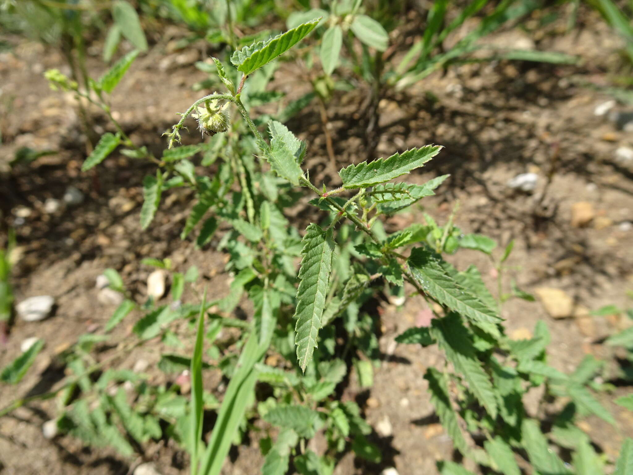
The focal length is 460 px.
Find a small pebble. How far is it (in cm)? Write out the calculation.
Position in the image: (35, 308)
Edge pixels: (18, 313), (54, 301)
Size in the image = √((54 - 18)² + (313 - 301)²) = 38 px
Actual size ≈ 1.9 cm
Depth = focal length × actual size / size in the image = 460 × 1.9 / 38 = 23.0 cm
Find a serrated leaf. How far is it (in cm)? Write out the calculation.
Position in the image: (312, 289)
Edge pixels: (303, 369), (318, 226)
Size in the image = √((318 - 303)² + (369 - 226)²) = 144 px
Actual size ≈ 3.1 cm
Depth = focal length × actual size / size in the image = 460 × 3.1 / 144 = 9.9 cm
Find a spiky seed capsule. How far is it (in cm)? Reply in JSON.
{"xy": [213, 117], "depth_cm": 10.1}
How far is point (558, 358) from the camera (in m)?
0.19
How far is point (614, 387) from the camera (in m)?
0.18
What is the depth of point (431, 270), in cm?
11.5
